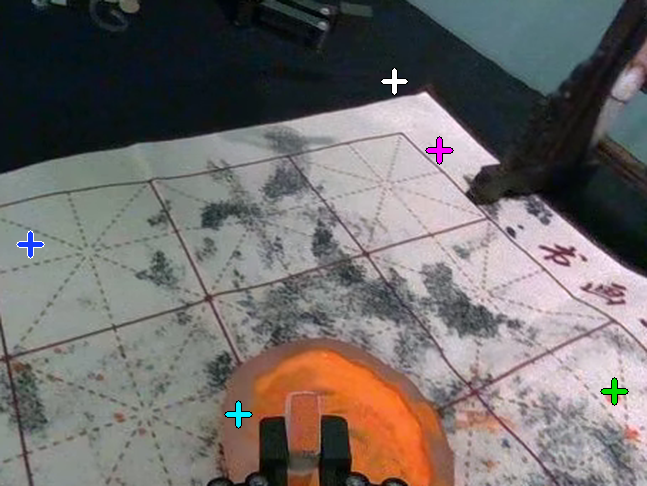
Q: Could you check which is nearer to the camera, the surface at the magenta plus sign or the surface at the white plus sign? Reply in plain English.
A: The surface at the magenta plus sign, by the look of it.
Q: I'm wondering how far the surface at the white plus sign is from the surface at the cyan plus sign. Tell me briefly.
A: About 13.5 inches, straight-line.
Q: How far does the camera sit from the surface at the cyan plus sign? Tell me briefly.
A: About 9.1 inches from the camera.
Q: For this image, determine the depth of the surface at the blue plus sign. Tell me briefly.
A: Roughly 11.4 inches.
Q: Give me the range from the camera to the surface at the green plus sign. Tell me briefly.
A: 11.2 inches or so.
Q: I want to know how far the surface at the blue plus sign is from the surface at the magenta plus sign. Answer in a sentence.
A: I'd say 11.2 inches.
